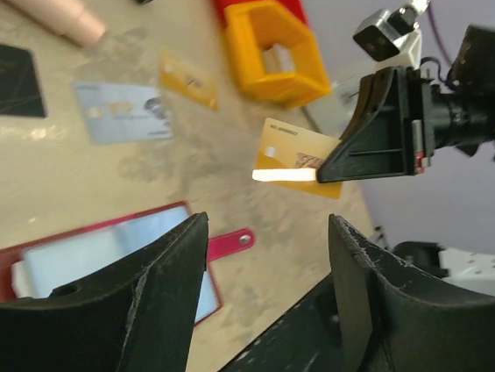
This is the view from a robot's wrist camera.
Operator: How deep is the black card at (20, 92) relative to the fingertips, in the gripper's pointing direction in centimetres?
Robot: Still 11.0 cm.
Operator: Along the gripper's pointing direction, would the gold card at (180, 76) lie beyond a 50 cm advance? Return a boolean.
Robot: False
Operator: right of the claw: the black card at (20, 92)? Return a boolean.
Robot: False
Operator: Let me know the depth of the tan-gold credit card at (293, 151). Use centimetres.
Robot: Looks like 29.6 cm.
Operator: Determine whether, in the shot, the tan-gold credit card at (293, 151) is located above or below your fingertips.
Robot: The tan-gold credit card at (293, 151) appears above the fingertips in the shot.
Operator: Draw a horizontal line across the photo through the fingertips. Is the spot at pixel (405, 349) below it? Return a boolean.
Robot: True.
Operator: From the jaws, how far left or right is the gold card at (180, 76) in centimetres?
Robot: That's 10.8 cm left.
